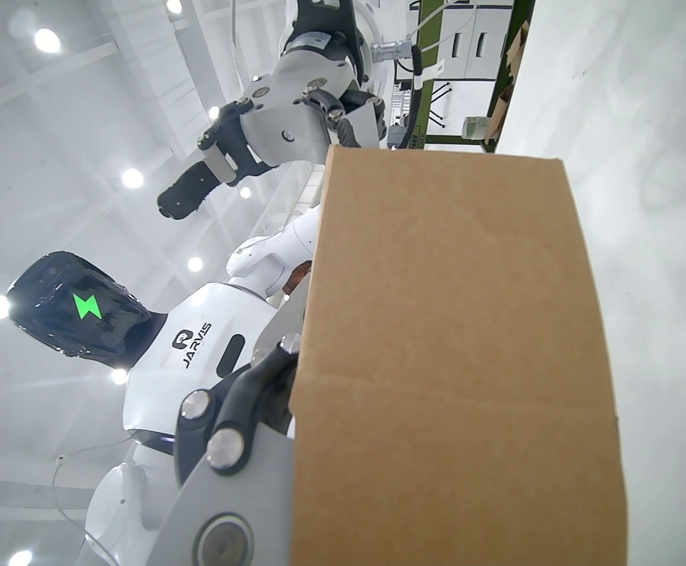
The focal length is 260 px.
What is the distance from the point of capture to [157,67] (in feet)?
10.811

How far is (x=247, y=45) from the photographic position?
4437 mm

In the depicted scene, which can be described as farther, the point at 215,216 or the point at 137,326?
the point at 215,216

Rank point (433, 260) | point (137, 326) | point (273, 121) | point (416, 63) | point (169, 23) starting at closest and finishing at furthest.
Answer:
point (433, 260)
point (273, 121)
point (416, 63)
point (137, 326)
point (169, 23)

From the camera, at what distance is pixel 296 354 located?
78 mm

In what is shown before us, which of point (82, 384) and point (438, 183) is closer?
point (438, 183)

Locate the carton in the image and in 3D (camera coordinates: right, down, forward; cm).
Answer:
(454, 349), at (2.6, 1.7, 5.6)

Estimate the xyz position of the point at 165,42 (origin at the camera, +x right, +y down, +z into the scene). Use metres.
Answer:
(-2.431, -3.285, 3.312)

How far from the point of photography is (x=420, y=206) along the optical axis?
0.074m

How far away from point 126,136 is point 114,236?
4.540ft

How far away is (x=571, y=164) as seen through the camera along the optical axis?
0.280 meters

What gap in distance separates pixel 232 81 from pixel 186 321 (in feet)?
17.852

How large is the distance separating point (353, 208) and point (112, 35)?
16.697ft

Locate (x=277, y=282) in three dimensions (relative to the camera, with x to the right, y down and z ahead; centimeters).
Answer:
(-14.0, 2.3, 59.6)

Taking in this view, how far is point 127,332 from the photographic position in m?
0.467

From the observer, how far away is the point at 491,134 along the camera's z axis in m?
0.763

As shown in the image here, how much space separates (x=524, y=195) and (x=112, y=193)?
14.881 feet

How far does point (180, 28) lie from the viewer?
3.436m
